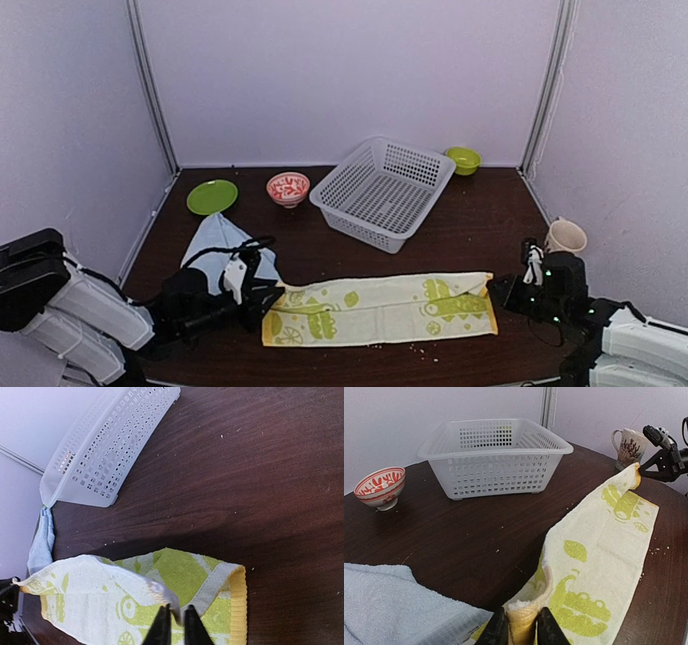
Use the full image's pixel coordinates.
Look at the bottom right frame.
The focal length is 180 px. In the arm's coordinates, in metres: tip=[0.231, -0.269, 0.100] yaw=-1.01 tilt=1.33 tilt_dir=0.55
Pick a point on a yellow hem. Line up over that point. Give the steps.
Yellow hem: at (524, 621)
Going straight down, the gripper lands at: (522, 614)
Error right in the picture ≈ 0.000 m
Error up in the picture ≈ -0.007 m
Picture right, in the arm's axes = (cos(yaw), sin(yaw)) = (cos(-1.01), sin(-1.01)) = (0.532, -0.847)
Picture up, in the arm's axes = (-sin(yaw), cos(yaw)) = (0.847, 0.532)
Move = error right × picture right + error up × picture up = 0.000 × (0.532, -0.847) + (-0.007) × (0.847, 0.532) = (-0.006, -0.004) m
Target = tip + move = (0.231, -0.269) + (-0.006, -0.004) = (0.225, -0.273) m
Distance to move = √((-0.006)² + (-0.004)²) = 0.007 m
Lined up before moving (within 0.02 m)? 0.007 < 0.02, so yes
